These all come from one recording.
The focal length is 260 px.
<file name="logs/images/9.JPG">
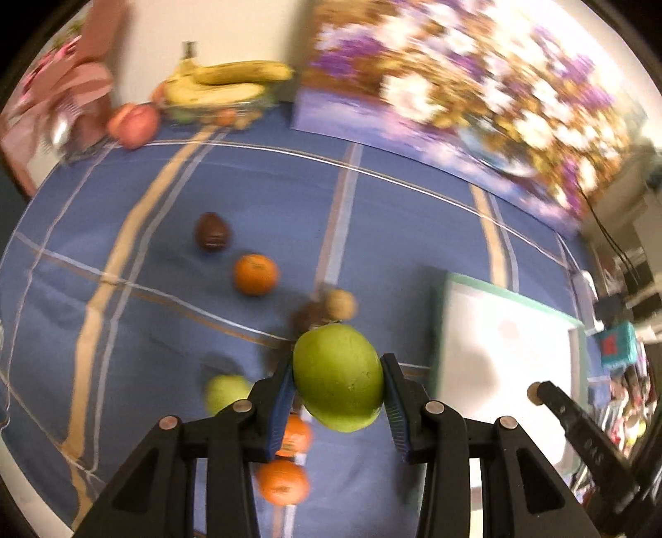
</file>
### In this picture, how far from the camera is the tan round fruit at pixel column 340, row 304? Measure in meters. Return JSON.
{"result_m": 0.207}

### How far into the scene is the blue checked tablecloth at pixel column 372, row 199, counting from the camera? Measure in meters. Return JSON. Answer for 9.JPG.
{"result_m": 0.281}

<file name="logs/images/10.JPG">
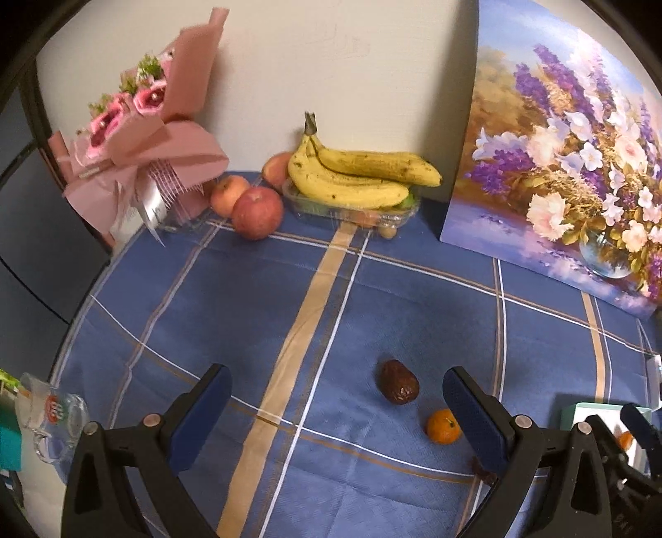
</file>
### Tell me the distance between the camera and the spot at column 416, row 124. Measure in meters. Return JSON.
{"result_m": 0.297}

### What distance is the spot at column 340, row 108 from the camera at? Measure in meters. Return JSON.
{"result_m": 0.311}

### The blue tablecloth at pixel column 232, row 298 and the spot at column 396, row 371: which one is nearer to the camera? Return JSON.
{"result": "spot at column 396, row 371"}

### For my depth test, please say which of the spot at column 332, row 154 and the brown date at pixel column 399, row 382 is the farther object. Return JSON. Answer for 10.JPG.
{"result": "spot at column 332, row 154"}

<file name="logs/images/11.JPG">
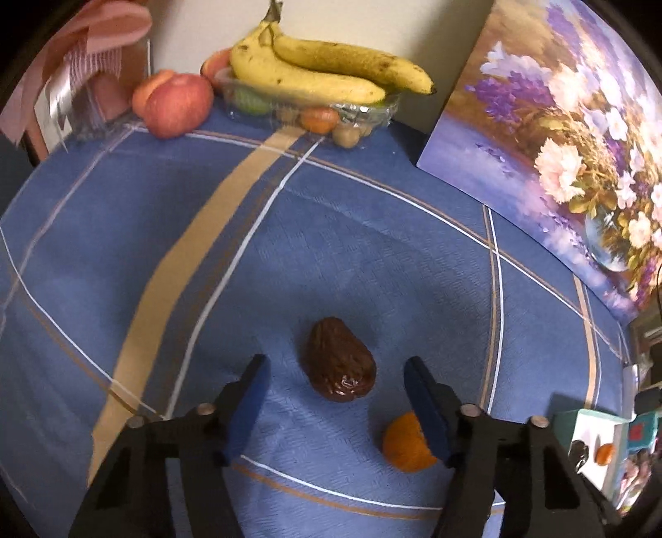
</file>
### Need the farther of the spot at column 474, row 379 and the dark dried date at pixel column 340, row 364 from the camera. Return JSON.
{"result": "spot at column 474, row 379"}

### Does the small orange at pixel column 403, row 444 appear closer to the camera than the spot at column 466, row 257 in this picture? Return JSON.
{"result": true}

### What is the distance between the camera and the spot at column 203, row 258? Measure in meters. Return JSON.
{"result_m": 0.145}

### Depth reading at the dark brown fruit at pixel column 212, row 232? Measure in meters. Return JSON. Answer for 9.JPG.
{"result_m": 0.207}

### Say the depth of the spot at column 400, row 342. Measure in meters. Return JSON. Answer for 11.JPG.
{"result_m": 0.152}

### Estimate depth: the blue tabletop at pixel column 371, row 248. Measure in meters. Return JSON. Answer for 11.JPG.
{"result_m": 0.176}

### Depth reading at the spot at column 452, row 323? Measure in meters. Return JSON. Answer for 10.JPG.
{"result_m": 0.269}

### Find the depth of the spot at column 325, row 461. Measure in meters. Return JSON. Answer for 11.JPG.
{"result_m": 0.116}

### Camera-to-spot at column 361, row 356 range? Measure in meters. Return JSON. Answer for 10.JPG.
{"result_m": 0.254}

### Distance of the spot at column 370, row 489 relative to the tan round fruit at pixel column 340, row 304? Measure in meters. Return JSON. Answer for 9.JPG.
{"result_m": 0.164}

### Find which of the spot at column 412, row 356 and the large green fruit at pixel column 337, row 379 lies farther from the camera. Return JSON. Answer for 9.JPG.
{"result": "spot at column 412, row 356"}

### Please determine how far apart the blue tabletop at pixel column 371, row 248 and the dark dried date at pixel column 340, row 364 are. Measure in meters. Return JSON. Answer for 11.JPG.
{"result_m": 0.090}

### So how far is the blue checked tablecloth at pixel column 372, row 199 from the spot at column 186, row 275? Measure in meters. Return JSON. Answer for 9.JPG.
{"result_m": 0.218}

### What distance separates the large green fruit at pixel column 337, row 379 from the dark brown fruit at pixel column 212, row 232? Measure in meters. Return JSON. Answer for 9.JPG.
{"result_m": 0.183}

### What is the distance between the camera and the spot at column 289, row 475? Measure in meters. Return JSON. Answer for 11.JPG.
{"result_m": 0.109}

